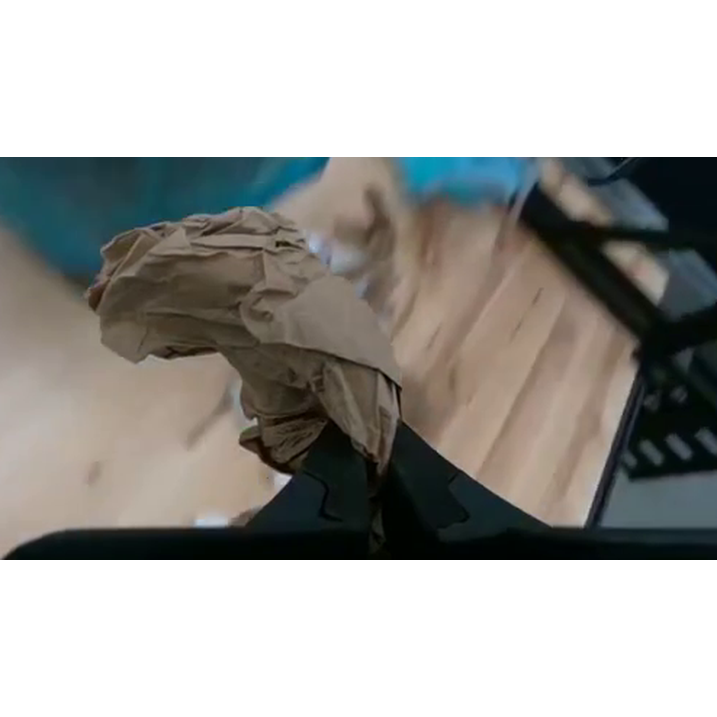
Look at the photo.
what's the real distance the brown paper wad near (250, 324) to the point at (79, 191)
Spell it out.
fifteen centimetres
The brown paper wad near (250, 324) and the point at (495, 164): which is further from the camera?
the point at (495, 164)
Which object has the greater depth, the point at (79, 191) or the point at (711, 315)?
the point at (711, 315)
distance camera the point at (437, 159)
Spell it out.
fifty-five centimetres
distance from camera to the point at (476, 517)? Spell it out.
six centimetres
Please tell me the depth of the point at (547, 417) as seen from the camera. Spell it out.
fifty-seven centimetres
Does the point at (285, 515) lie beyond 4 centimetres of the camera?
yes
